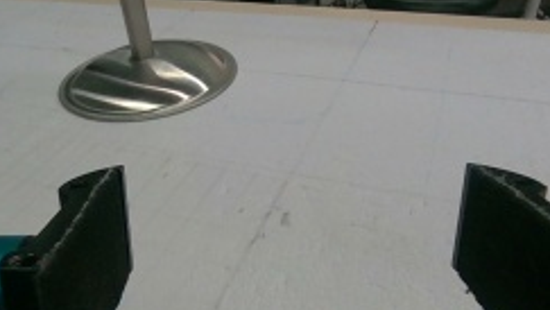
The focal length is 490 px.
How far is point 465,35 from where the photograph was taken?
1.457 feet

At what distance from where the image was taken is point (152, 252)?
0.792ft

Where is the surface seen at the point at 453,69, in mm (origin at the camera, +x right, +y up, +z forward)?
(136, 66, 390)

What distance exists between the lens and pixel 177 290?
0.725 ft

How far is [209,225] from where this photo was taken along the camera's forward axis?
256mm

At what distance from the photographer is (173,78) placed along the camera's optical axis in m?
0.385

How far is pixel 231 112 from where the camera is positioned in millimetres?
354

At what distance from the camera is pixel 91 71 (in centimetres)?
40.6

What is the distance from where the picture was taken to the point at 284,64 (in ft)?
1.358

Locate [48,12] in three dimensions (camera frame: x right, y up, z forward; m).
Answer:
(-0.270, 0.170, 0.575)

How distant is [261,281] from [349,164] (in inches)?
4.04

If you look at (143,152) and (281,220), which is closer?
(281,220)

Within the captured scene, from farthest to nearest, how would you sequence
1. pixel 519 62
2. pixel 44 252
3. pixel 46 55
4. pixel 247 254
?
pixel 46 55 → pixel 519 62 → pixel 247 254 → pixel 44 252

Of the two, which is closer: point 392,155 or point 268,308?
point 268,308

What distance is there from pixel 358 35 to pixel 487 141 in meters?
0.187

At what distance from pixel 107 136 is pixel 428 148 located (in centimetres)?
21.1

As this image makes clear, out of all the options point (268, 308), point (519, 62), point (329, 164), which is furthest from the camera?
point (519, 62)

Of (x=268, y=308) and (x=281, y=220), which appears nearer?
(x=268, y=308)

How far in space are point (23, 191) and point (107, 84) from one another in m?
0.125

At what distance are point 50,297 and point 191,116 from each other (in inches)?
11.51

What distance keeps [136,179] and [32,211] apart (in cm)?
6.2

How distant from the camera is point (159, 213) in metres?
0.266

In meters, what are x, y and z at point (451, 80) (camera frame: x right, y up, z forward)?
(0.129, 0.055, 0.374)
